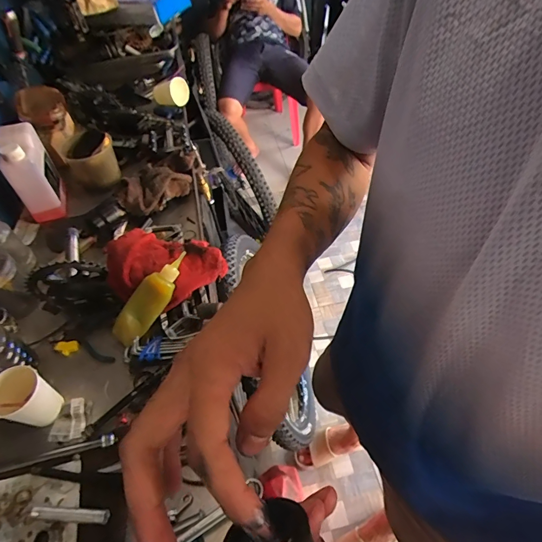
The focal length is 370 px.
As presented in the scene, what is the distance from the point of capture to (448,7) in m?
0.219

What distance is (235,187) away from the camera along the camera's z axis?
5.657ft

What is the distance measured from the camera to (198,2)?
191.1 cm

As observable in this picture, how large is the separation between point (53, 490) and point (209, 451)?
0.478 meters

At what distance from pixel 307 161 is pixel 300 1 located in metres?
2.572

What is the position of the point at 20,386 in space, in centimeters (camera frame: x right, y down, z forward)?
(-35.3, 16.3, 51.5)

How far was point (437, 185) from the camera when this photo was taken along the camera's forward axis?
0.237m

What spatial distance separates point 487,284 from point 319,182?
188mm

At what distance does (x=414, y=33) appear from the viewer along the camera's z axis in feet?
0.799

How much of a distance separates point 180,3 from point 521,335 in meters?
1.402

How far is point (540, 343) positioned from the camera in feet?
0.651

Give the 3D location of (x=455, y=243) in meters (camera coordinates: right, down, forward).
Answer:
(0.117, -0.018, 0.232)

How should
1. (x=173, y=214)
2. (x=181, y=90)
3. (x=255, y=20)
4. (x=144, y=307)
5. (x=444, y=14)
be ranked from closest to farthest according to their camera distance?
(x=444, y=14) < (x=144, y=307) < (x=173, y=214) < (x=181, y=90) < (x=255, y=20)

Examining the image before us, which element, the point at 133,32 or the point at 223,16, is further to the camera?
the point at 223,16

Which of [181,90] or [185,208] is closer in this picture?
[185,208]

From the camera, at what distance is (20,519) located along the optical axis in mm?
479

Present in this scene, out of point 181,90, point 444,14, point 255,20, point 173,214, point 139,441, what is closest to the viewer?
point 139,441

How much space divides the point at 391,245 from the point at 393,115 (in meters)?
0.103

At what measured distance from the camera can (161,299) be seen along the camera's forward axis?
24.04 inches

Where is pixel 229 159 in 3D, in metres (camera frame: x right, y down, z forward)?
(-0.251, -0.672, 2.206)

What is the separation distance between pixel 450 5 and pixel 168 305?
0.532 meters

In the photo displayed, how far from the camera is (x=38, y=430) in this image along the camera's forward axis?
0.550m
